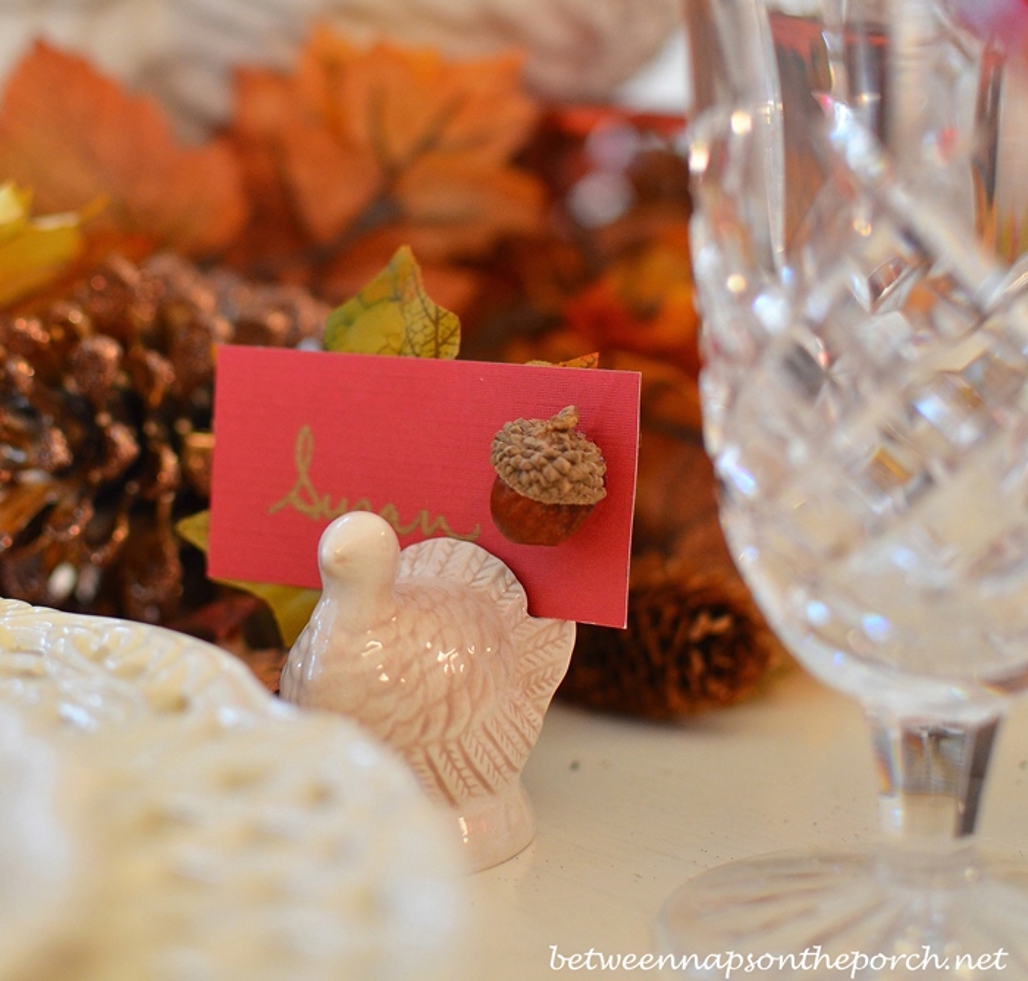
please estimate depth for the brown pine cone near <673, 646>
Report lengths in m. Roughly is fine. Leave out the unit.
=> 0.41
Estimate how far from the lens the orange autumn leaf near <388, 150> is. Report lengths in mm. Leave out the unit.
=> 511
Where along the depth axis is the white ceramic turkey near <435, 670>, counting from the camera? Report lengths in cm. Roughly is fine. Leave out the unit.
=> 33
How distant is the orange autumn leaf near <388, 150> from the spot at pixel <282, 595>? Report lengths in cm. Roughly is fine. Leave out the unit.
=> 18
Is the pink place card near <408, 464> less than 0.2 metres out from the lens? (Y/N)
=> N
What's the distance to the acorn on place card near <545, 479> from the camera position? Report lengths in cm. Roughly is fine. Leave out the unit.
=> 33
